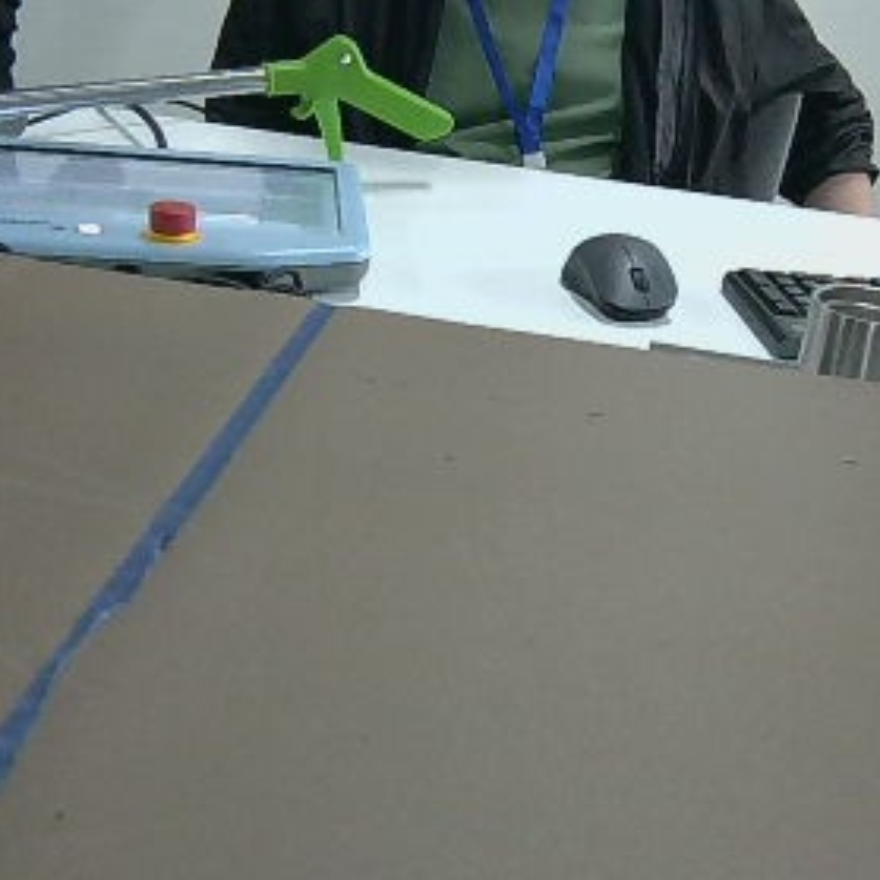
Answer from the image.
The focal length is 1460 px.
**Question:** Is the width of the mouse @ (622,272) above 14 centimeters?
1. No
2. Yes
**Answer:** 1

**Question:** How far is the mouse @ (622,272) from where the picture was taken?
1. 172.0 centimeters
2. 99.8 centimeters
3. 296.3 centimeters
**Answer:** 2

